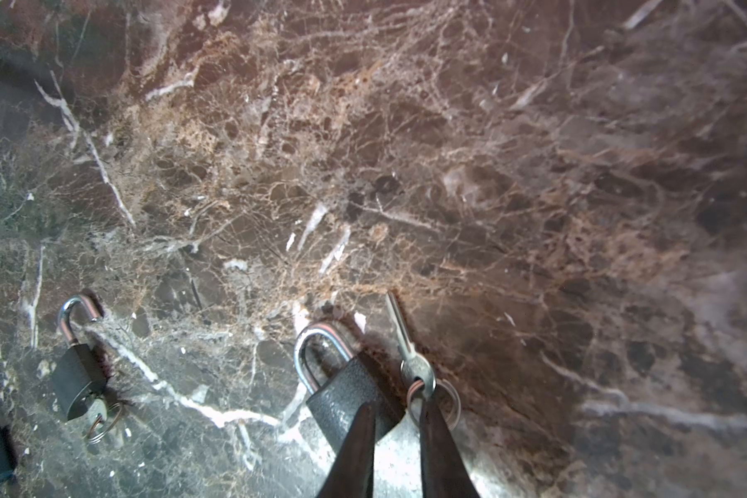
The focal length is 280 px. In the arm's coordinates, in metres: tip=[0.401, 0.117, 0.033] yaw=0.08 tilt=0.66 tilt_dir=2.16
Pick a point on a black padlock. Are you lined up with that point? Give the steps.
Black padlock: pixel (340, 392)
Spot straight below the gripper: (400, 407)
Error right in the image ≈ -0.023 m
Error up in the image ≈ 0.004 m
Image right, in the arm's axes = (cos(yaw), sin(yaw)) = (cos(0.08), sin(0.08)) = (0.997, 0.080)
Image up, in the arm's axes = (-sin(yaw), cos(yaw)) = (-0.080, 0.997)
Move = error right · image right + error up · image up = -0.023 · (0.997, 0.080) + 0.004 · (-0.080, 0.997) = (-0.023, 0.002) m
Goal = tip + move = (0.401, 0.117) + (-0.023, 0.002) = (0.378, 0.119) m
Distance to move = √((-0.023)² + 0.002²) = 0.023 m
Lined up (within 0.02 m)? 0.023 ≥ 0.02, so no
